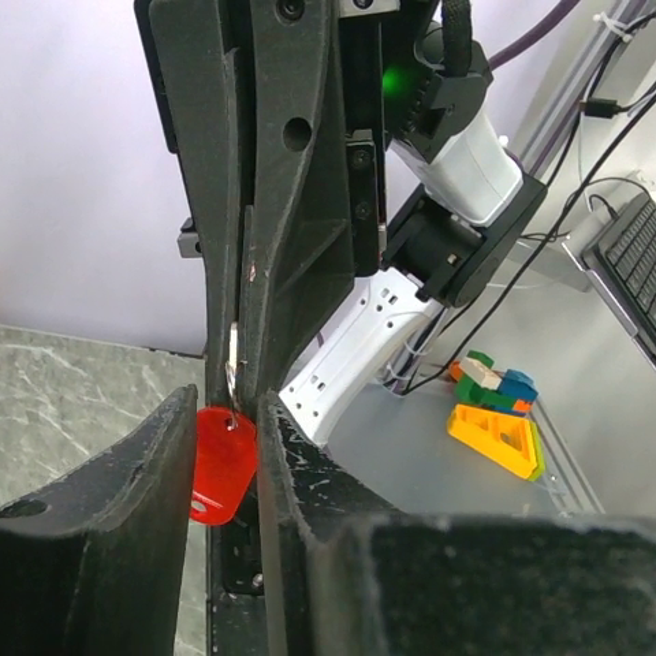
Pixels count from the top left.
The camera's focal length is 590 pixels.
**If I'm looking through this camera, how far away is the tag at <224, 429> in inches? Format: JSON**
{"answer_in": 6.2}

